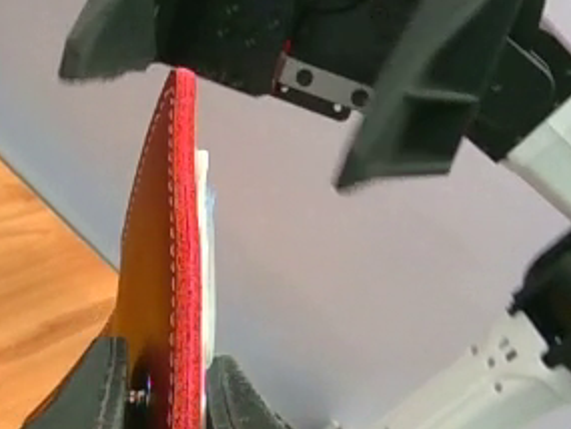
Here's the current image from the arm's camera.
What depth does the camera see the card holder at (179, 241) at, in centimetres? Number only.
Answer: 12.2
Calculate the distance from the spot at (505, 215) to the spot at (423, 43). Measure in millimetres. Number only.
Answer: 671
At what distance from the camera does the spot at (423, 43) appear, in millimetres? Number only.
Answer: 232
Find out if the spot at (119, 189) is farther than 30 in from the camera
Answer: Yep.
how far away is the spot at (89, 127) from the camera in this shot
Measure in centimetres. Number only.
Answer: 104.2
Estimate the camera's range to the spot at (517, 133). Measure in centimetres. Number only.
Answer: 40.5
